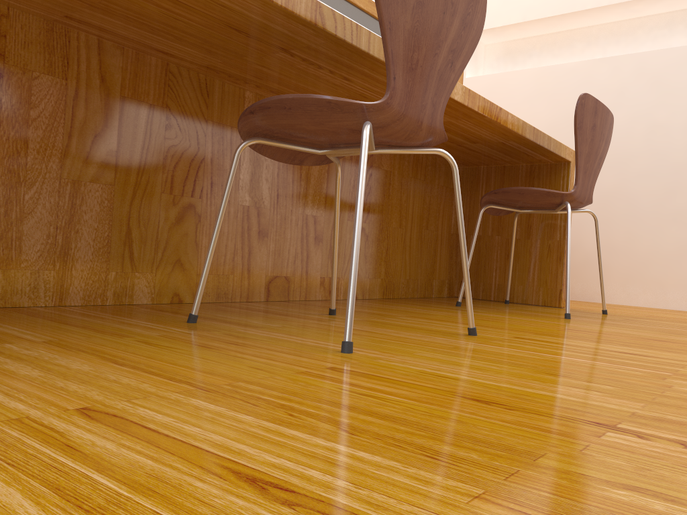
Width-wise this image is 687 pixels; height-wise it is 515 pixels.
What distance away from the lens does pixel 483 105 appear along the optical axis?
5.40 feet

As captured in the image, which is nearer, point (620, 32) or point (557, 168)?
point (557, 168)

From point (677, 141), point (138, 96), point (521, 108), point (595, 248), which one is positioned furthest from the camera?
point (521, 108)

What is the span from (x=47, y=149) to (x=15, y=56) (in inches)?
6.9

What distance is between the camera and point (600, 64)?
9.66ft

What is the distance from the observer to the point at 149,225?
1.35m

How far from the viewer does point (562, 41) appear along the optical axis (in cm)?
328

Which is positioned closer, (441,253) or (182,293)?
(182,293)

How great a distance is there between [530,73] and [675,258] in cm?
120

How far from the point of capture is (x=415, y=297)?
7.50 ft

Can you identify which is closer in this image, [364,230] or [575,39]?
[364,230]

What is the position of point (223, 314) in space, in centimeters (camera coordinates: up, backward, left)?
(-12, -126, 25)

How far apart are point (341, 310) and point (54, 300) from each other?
67 centimetres

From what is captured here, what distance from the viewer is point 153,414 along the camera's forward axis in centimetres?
48

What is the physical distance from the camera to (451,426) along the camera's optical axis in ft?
1.65

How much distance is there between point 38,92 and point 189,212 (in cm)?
42

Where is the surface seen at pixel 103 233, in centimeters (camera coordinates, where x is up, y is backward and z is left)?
(5, -127, 51)

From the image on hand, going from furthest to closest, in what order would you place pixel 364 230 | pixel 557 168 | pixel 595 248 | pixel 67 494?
pixel 595 248, pixel 557 168, pixel 364 230, pixel 67 494

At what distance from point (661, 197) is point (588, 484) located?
274 centimetres

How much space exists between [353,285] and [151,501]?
0.58 metres

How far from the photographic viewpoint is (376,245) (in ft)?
6.75

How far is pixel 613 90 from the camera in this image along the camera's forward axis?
2.90m

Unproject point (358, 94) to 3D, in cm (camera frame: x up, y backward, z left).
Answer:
(42, -152, -4)
